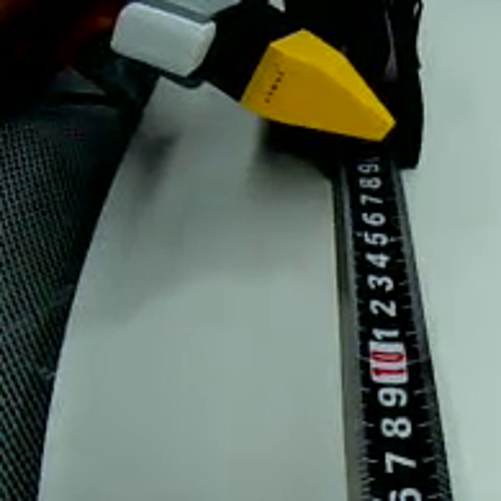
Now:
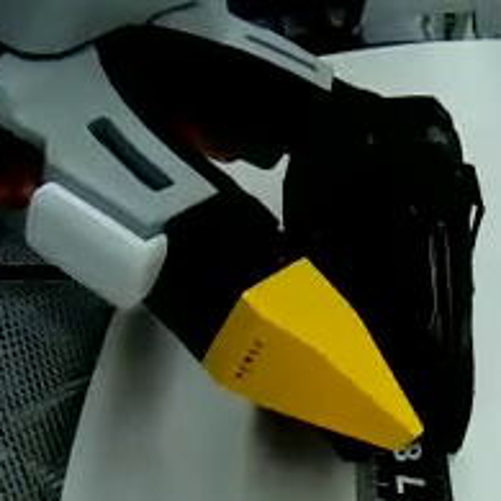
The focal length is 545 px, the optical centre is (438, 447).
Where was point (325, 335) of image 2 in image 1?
[326, 63]
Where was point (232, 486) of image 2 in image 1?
[240, 212]
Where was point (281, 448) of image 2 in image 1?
[279, 185]
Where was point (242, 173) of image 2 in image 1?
hidden
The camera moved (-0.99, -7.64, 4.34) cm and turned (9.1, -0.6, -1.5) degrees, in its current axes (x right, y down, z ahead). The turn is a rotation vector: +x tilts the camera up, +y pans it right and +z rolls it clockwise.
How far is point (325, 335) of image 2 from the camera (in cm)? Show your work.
In image 1: (326, 63)
Lens distortion: too large to triangulate
Depth by eye ≈ 11.6 cm
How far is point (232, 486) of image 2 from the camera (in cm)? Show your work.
In image 1: (240, 212)
Lens distortion: too large to triangulate
Depth by eye ≈ 16.3 cm
